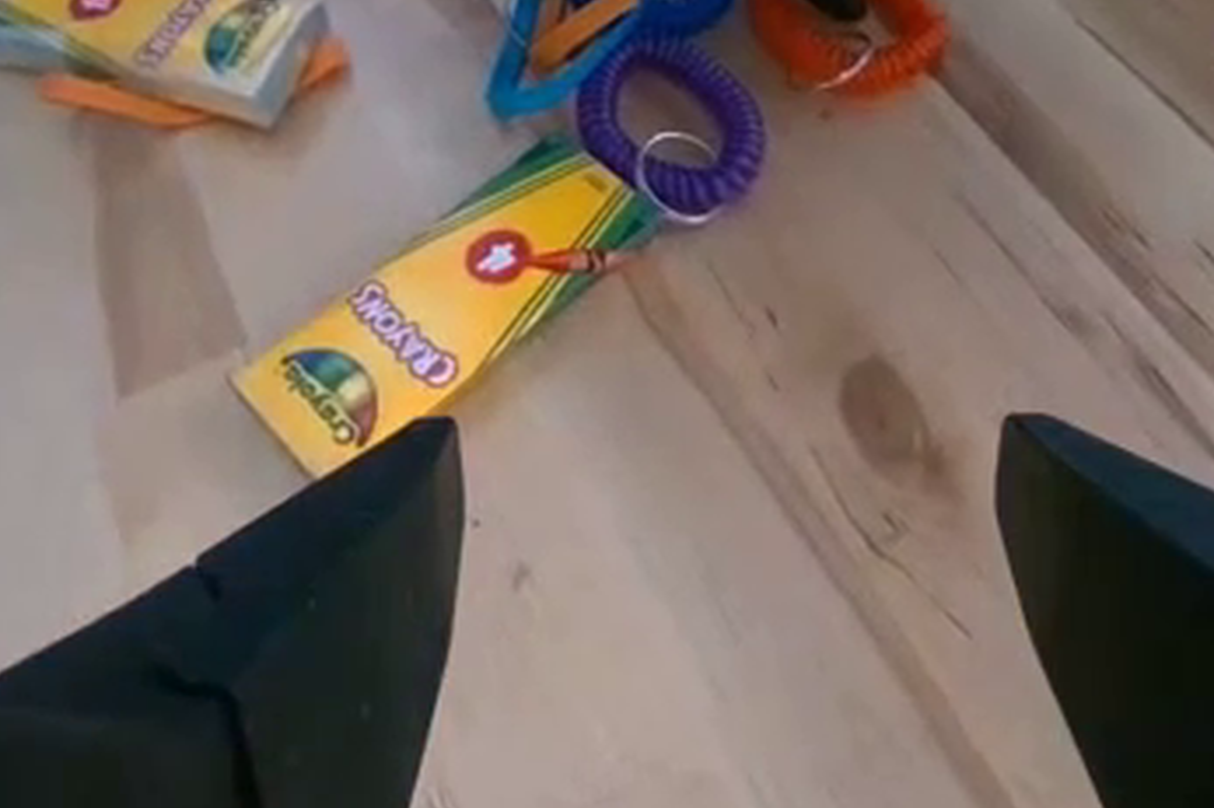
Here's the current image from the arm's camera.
Q: how long the yellow packet near [369, 369] in real life
[inches] Roughly is fine. Answer in a sentence.
A: Based on the photo, the length of the yellow packet near [369, 369] is estimated at 4 in.
Q: Need depth of the purple coil near [697, 190] from the camera. [inches] Roughly is fine. Answer in a sentence.
A: The camera sees the purple coil near [697, 190] at a depth of 11 in.
